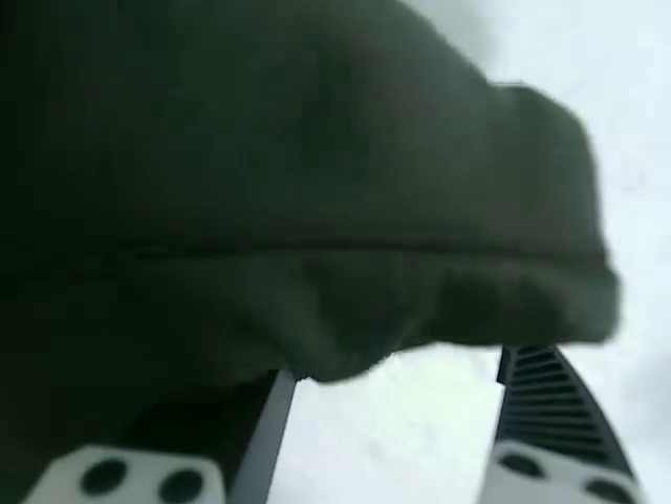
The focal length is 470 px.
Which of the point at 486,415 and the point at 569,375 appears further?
the point at 486,415

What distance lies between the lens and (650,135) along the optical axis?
0.319 ft

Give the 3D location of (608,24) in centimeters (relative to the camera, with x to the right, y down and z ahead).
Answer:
(4.7, -4.1, 8.5)

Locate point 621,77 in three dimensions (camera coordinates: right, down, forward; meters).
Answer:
(0.053, -0.033, 0.090)

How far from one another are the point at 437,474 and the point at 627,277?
0.102 metres

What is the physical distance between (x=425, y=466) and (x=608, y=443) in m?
0.104

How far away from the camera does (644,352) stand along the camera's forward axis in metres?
0.135

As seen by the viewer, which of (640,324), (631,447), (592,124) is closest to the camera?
(592,124)

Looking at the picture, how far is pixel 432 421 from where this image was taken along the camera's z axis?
6.20 inches

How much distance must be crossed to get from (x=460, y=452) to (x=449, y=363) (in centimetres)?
4.7

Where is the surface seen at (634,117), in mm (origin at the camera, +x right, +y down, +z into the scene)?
(58, -27, 95)

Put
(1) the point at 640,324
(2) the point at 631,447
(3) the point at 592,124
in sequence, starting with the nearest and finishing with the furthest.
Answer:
(3) the point at 592,124 < (1) the point at 640,324 < (2) the point at 631,447

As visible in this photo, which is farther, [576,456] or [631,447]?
[631,447]

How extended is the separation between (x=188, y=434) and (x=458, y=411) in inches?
3.82

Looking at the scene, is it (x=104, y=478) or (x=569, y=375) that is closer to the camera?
(x=104, y=478)

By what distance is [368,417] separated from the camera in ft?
0.513

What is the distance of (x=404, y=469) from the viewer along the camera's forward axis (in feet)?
0.574

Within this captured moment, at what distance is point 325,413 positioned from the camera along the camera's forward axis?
156 millimetres

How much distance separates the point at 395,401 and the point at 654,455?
0.097 m

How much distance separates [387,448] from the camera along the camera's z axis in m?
0.167

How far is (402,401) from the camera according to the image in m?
0.151

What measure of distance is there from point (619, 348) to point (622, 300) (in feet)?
0.061

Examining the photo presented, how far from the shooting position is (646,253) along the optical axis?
0.114 meters
